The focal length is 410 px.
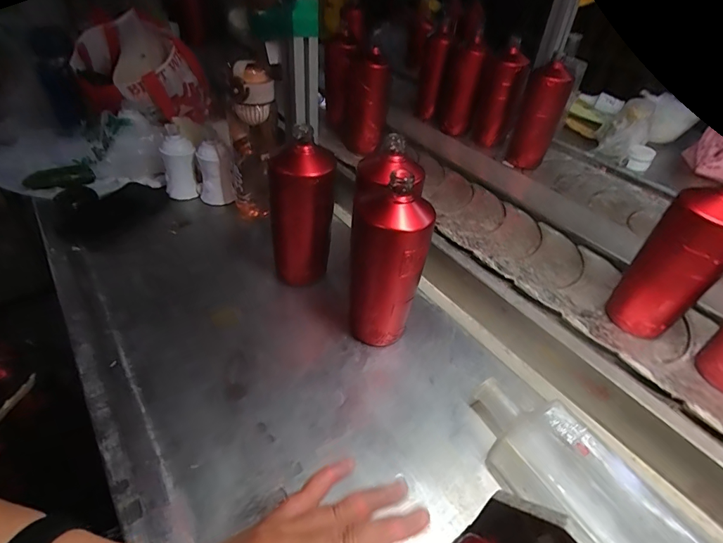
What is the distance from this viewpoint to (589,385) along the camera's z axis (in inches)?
19.23

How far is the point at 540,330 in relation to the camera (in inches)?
20.59

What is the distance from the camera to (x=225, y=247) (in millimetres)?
661

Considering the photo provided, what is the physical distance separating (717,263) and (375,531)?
0.46 m

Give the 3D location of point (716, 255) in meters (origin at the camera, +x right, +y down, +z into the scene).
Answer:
(0.382, -0.017, 0.440)

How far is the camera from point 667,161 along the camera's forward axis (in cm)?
106.4

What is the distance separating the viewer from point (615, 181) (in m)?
0.87

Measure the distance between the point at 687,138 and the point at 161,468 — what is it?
1336 mm

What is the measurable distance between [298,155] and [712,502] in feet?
1.87

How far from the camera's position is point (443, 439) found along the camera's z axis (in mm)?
427

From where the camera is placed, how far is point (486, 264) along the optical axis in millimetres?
617

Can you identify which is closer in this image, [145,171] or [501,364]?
[501,364]

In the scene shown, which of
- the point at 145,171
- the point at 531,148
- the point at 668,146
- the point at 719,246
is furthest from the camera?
the point at 668,146

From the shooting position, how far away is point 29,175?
71.4 centimetres

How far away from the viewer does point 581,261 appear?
25.60 inches

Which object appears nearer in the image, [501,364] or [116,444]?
[116,444]

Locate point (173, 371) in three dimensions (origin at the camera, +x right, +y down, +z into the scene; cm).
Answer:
(-21.2, 11.3, 46.1)

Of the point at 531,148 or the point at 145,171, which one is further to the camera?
the point at 531,148

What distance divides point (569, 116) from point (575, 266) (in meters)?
0.70

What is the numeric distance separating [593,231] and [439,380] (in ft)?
1.27

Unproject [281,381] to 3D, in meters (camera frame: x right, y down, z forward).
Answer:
(-0.089, 0.123, 0.458)

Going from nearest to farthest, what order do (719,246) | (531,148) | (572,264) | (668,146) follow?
1. (719,246)
2. (572,264)
3. (531,148)
4. (668,146)

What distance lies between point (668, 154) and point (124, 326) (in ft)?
4.19
